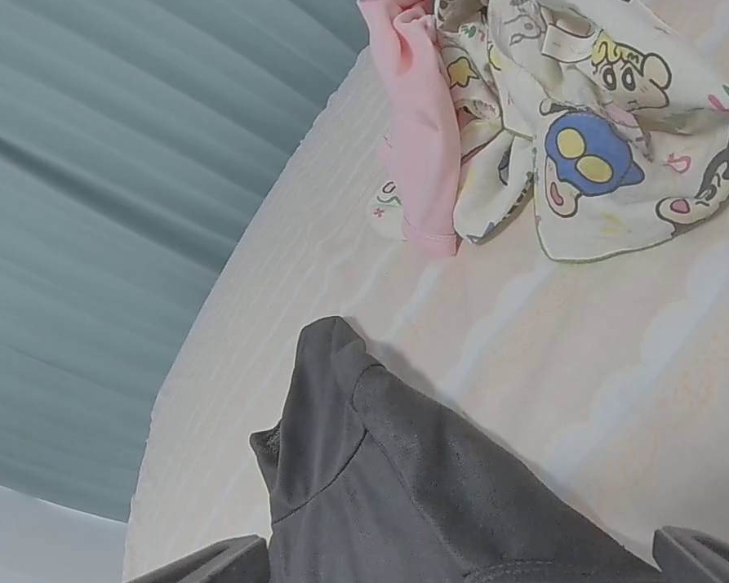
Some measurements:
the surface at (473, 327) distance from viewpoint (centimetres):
21.2
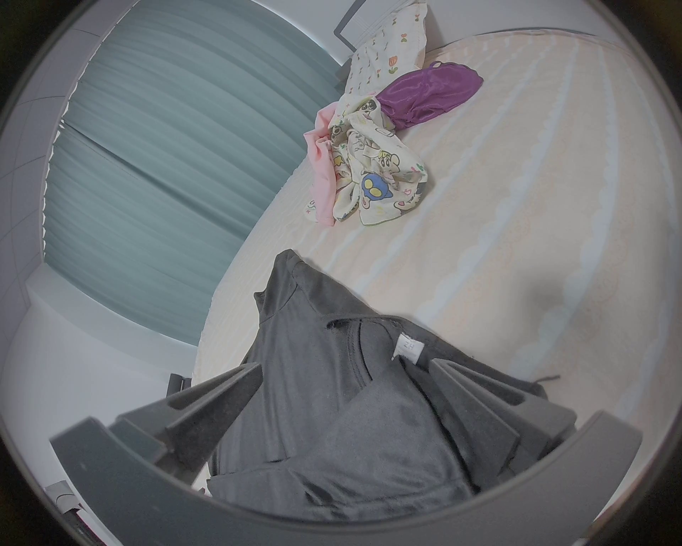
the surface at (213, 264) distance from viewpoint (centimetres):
155.5
